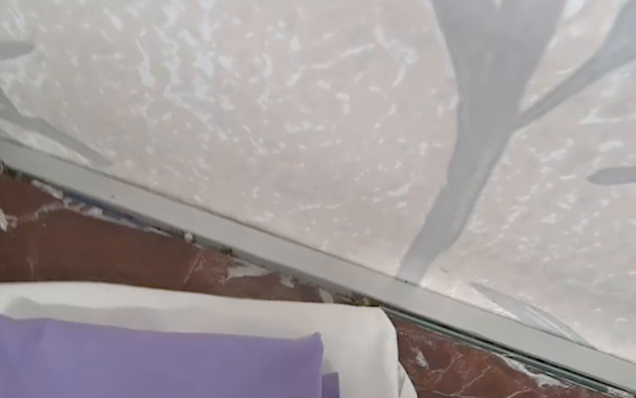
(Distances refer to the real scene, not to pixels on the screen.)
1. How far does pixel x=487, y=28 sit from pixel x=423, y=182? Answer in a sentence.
Between pixel x=423, y=182 and pixel x=487, y=28, the distance is 10.5 cm.
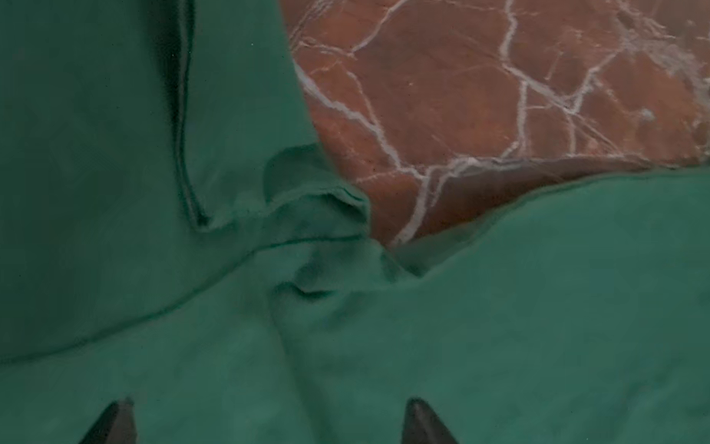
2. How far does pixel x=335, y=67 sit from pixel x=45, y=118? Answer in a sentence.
Between pixel x=45, y=118 and pixel x=335, y=67, the distance is 11.4 cm.
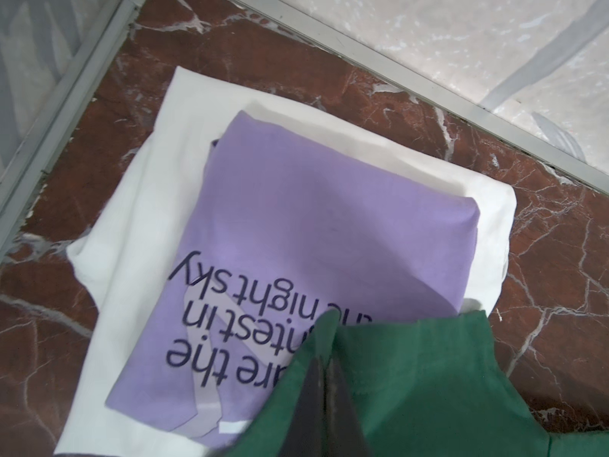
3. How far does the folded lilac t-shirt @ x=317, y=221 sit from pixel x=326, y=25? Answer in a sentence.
Between pixel x=326, y=25 and the folded lilac t-shirt @ x=317, y=221, the distance is 21.1 cm.
